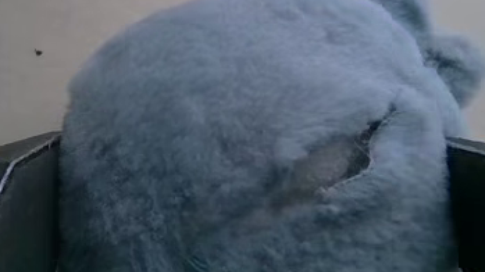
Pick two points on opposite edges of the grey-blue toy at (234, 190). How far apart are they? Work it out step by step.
Actual size ≈ 6.1 cm
Edges: (61, 188), (446, 193)
Size in pixels = √((446 − 61)² + (193 − 188)²) = 385 px
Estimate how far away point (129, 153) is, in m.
0.083
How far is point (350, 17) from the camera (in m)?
0.093
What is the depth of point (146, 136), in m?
0.083
